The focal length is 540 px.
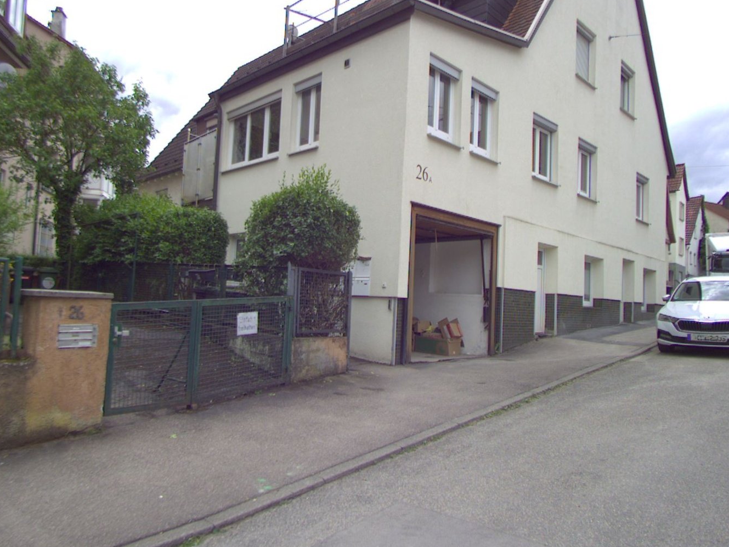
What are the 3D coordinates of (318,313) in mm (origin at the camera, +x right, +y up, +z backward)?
(-684, -566, -8075)

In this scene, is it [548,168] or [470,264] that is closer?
[470,264]

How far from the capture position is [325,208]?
7370 mm

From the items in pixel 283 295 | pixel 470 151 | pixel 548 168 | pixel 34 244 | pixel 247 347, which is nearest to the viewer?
pixel 283 295

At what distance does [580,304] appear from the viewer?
545 inches

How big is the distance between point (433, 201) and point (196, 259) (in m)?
4.57

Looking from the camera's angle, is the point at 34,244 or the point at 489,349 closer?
the point at 489,349

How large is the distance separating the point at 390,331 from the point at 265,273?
2377 mm

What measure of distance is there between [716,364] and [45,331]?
31.8 feet

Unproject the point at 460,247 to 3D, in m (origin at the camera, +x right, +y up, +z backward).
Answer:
(2.09, 0.55, -12.17)

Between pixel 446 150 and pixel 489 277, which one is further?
pixel 489 277

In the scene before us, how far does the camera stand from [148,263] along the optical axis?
10339 mm

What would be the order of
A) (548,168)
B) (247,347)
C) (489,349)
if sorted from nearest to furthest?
(247,347), (489,349), (548,168)

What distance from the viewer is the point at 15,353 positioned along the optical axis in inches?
167

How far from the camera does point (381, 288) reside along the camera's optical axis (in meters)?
9.22

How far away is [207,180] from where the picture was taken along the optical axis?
535 inches

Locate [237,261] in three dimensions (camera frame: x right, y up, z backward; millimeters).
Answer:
(-1934, 165, -8138)

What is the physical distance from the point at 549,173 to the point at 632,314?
6.17 m

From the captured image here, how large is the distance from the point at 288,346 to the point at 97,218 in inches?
304

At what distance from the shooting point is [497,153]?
11.3 metres

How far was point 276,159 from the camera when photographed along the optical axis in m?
11.5

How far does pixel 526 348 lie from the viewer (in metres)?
11.3

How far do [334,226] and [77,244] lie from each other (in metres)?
7.76
